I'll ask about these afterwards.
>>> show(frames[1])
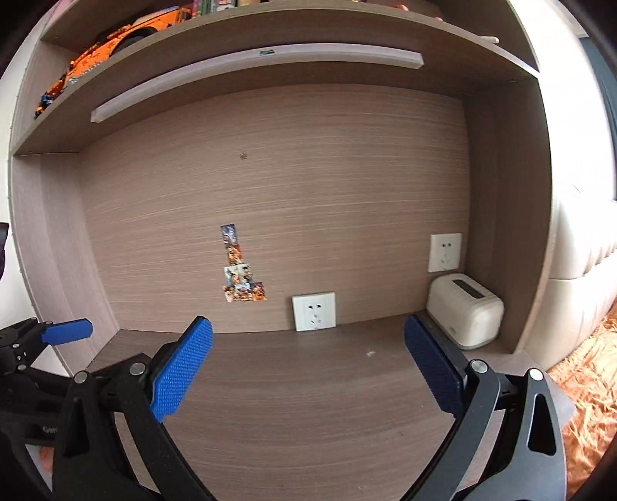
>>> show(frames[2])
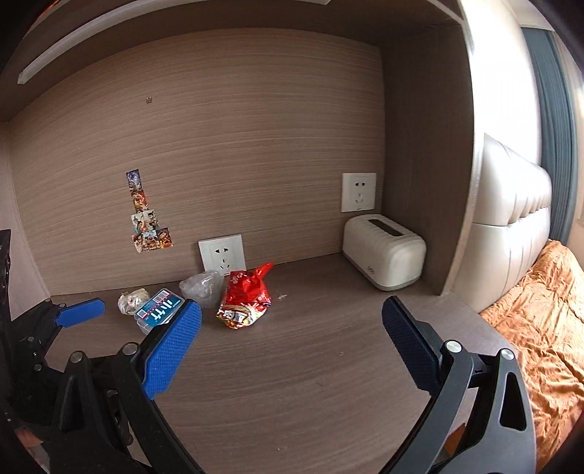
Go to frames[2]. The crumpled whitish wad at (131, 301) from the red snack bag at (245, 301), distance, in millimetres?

209 millimeters

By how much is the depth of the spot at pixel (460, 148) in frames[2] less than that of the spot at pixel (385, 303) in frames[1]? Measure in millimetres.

237 millimeters

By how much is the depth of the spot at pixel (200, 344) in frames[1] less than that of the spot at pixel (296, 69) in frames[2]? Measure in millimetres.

231 millimeters

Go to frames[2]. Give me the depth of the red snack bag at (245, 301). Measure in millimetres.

323 millimeters

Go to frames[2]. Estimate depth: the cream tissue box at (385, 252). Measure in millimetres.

355 millimeters

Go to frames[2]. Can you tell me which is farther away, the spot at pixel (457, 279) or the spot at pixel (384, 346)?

the spot at pixel (457, 279)

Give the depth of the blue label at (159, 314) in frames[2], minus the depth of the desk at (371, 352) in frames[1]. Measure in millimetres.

-117 millimeters

